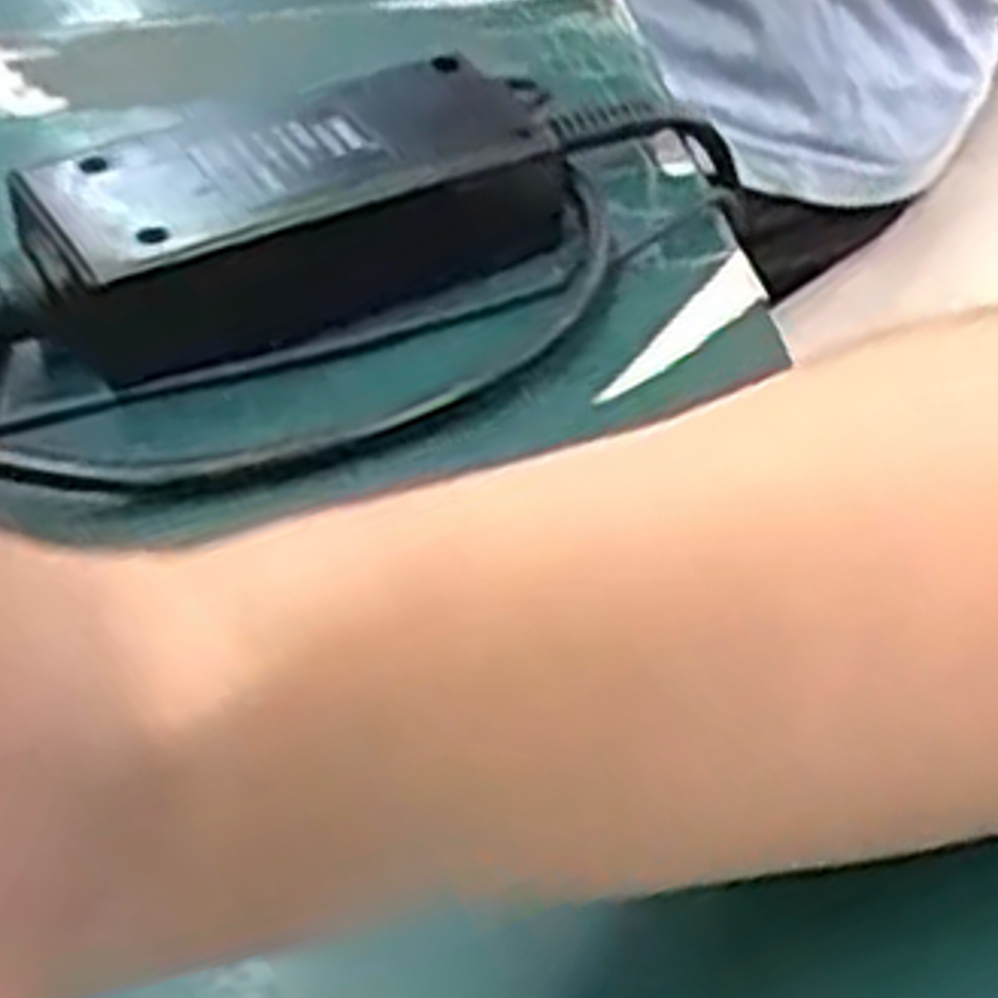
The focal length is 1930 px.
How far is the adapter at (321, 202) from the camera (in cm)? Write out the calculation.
Endpoints: (38, 280), (558, 141)
True size ≈ 12.6 cm
Size in the image = √((558 − 38)² + (280 − 141)²) = 538 px
Depth = focal length × true size ÷ size in the image = 1930 × 12.6 ÷ 538 = 45.2 cm
